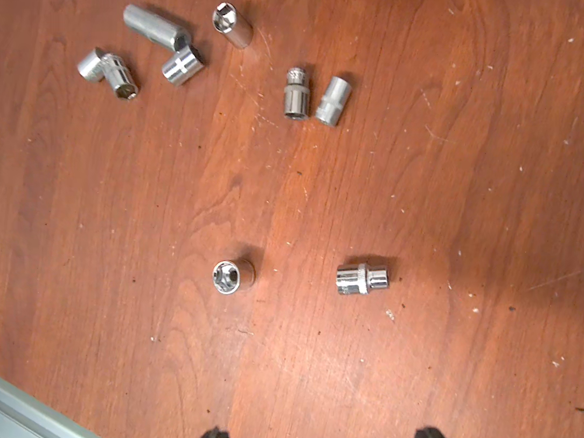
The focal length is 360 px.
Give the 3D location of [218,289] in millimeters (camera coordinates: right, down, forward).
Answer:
(-44, 41, 225)

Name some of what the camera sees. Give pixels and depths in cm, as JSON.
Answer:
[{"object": "reddish-brown wood-grain desktop", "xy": [551, 209], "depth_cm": 17.4}]

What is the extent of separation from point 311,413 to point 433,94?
0.191 m

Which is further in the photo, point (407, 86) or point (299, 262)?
point (299, 262)

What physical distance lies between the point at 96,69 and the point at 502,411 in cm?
33.5

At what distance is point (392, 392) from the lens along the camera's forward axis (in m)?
0.201

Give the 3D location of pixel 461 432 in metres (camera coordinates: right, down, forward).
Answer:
(0.094, 0.111, 0.185)

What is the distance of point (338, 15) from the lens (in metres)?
0.223

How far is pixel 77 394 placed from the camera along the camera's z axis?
0.292 metres

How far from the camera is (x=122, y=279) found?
279mm

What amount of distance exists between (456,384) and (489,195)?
9.9 cm

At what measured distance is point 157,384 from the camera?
0.264 meters

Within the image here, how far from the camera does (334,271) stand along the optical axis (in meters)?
0.217

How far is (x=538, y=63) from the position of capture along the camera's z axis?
180 millimetres

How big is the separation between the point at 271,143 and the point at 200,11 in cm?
10.0

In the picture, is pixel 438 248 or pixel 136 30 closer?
pixel 438 248

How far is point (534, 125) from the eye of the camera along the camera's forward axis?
17.9 centimetres
